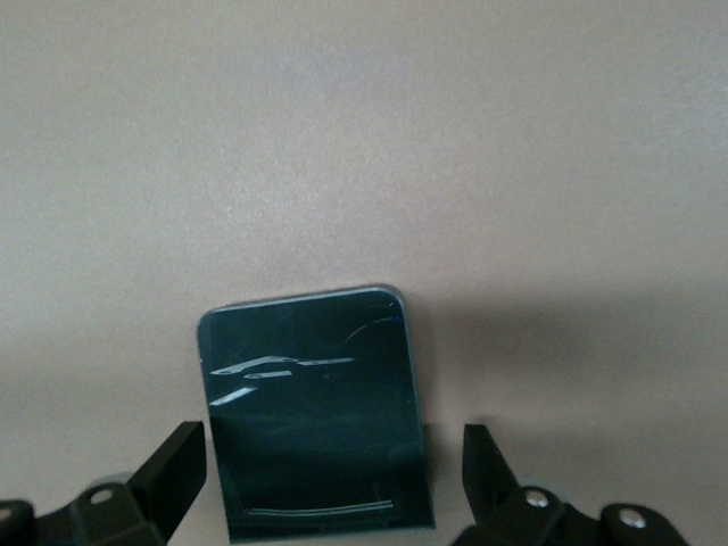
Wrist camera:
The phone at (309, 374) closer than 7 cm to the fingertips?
yes
